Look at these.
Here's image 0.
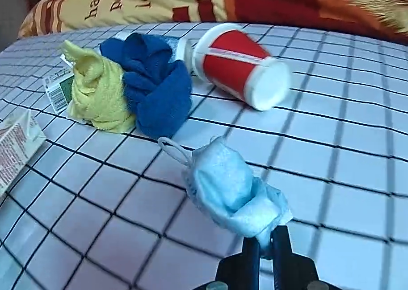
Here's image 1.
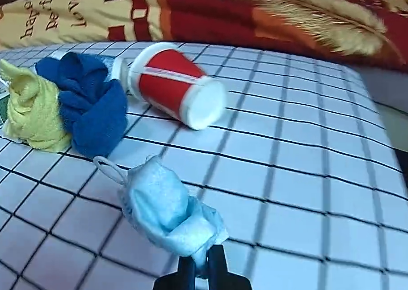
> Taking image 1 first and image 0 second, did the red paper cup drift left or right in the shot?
Right.
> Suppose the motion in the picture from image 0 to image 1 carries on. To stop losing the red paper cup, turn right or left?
Left.
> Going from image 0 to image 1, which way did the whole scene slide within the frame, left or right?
Left.
